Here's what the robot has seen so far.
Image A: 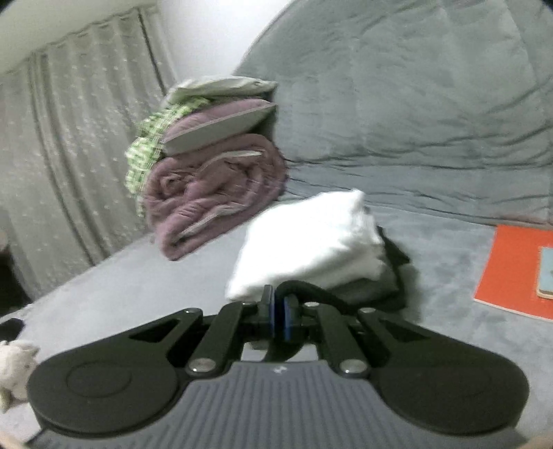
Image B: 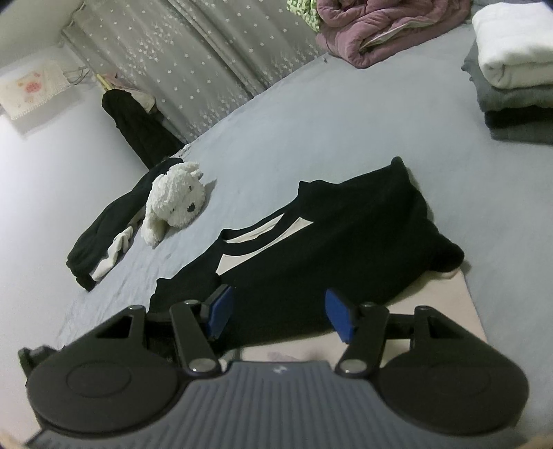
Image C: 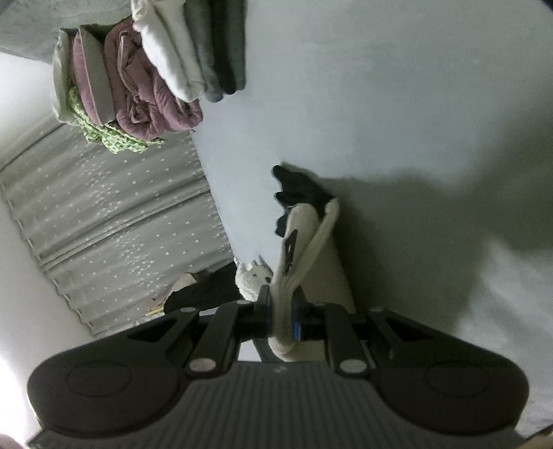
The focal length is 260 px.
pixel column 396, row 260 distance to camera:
0.21 metres
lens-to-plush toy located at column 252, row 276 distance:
0.77 metres
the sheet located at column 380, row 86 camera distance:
0.14 metres
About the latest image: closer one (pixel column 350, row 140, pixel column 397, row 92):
Pixel column 397, row 92
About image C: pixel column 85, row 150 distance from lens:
1.73 metres
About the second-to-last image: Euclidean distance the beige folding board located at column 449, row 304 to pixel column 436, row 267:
0.03 metres
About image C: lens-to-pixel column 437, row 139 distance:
0.12 metres
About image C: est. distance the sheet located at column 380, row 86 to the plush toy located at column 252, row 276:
0.69 metres
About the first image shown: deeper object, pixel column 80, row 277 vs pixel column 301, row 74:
Pixel column 80, row 277
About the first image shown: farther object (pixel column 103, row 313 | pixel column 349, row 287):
Pixel column 103, row 313
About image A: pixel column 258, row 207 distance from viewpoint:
0.83 metres
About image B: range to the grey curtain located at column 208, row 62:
1.80 metres
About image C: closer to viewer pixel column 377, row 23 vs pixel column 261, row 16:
Pixel column 377, row 23
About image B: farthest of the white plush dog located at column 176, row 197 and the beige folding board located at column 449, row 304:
The white plush dog
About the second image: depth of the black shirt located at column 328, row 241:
0.22 metres
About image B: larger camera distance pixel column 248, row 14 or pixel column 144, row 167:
Pixel column 144, row 167
